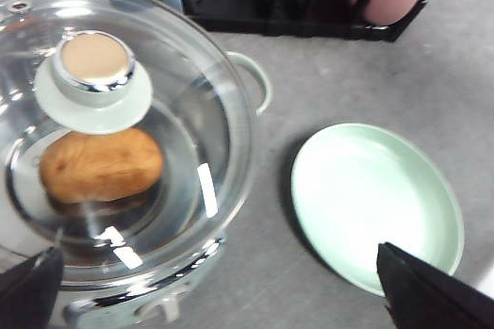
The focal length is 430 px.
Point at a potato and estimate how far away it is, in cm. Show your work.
Position in the image: (85, 167)
Endpoints: (39, 169), (162, 162)
Size in pixels = √((162 − 39)² + (169 − 162)²) = 123 px
True size ≈ 9.4 cm
Distance from the camera = focal length × true size ÷ size in pixels = 430 × 9.4 ÷ 123 = 32.9 cm
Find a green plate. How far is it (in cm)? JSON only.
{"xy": [368, 190], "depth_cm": 51.0}
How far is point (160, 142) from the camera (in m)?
0.428
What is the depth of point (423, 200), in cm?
52.5
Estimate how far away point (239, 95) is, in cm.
35.3
